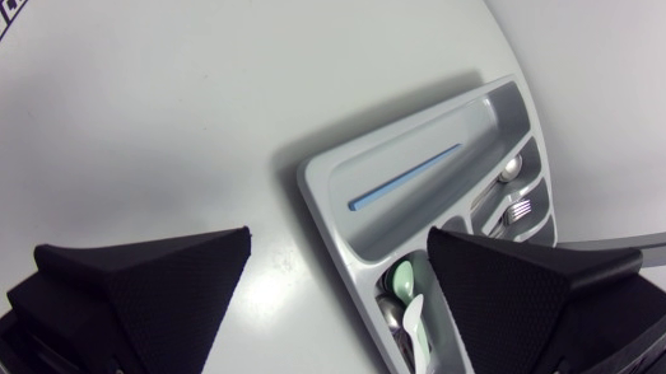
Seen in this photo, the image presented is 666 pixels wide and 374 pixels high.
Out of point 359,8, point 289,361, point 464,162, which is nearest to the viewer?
point 289,361

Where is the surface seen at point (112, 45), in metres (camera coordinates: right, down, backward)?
(-0.153, -0.092, -0.138)

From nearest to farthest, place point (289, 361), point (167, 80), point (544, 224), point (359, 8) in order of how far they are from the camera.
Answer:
point (167, 80), point (289, 361), point (359, 8), point (544, 224)

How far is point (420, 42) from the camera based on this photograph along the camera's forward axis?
12.12 inches

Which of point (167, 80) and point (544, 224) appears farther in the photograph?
point (544, 224)

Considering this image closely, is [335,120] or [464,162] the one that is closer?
[335,120]

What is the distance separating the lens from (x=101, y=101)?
13.6 centimetres

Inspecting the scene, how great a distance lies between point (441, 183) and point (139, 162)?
267 millimetres

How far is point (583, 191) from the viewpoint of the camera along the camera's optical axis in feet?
1.920

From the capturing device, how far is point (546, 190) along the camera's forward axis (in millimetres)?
356

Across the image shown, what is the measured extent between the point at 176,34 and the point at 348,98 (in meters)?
0.150

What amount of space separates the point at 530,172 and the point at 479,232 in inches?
6.32

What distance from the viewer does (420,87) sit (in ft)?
0.965

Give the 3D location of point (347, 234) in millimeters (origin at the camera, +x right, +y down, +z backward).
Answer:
(11, 37, -223)

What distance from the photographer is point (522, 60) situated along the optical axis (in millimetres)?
522

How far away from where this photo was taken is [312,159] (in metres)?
0.178

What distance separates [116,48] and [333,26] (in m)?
0.188

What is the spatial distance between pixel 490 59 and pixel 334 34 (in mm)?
343

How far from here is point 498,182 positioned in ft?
1.185

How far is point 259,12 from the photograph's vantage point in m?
0.200

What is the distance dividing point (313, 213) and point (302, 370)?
12.8 centimetres

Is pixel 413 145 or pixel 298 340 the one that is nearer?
pixel 298 340

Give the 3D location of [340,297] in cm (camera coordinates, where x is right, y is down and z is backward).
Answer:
(0.5, 8.7, -21.6)
